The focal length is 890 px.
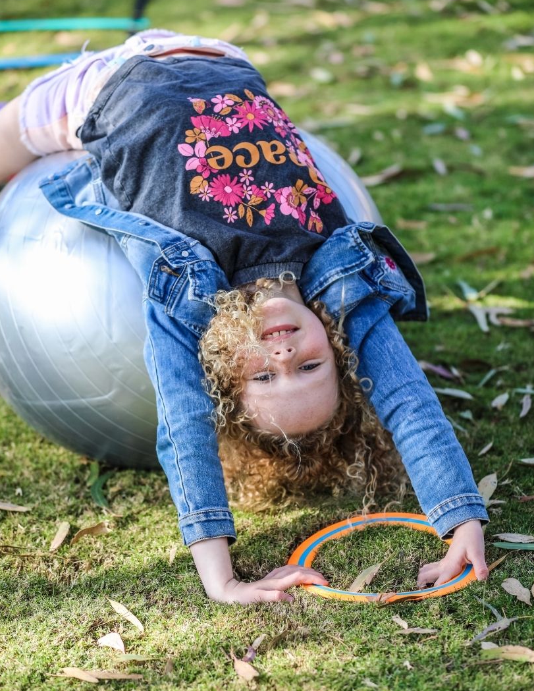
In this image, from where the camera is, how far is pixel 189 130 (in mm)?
3356

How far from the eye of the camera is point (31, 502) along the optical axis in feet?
11.6

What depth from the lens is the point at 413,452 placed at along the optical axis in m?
2.96

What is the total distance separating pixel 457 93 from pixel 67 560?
20.3 feet

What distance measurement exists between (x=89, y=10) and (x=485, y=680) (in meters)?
9.04

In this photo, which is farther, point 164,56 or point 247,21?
point 247,21

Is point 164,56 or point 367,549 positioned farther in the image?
point 164,56

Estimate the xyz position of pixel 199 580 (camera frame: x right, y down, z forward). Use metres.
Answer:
(-0.22, 0.79, 2.97)

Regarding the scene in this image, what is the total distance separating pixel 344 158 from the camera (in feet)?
22.8

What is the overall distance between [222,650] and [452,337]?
97.0 inches

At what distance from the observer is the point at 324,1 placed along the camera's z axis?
33.8 ft

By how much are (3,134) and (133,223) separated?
109cm

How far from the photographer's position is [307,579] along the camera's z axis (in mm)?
2851

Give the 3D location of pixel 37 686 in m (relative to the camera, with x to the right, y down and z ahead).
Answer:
(-0.66, 0.98, 2.54)

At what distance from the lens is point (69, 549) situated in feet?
10.6

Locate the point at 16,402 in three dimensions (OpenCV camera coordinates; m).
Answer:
(-1.03, 0.24, 3.64)

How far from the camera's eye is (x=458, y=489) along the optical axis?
2.87m

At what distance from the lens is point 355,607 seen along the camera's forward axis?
9.05 feet

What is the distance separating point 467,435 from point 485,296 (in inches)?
58.4

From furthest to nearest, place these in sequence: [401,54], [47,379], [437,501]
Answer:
[401,54] → [47,379] → [437,501]

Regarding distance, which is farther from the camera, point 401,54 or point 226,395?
point 401,54

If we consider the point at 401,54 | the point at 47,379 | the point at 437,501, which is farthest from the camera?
the point at 401,54

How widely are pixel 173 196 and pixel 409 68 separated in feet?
19.3
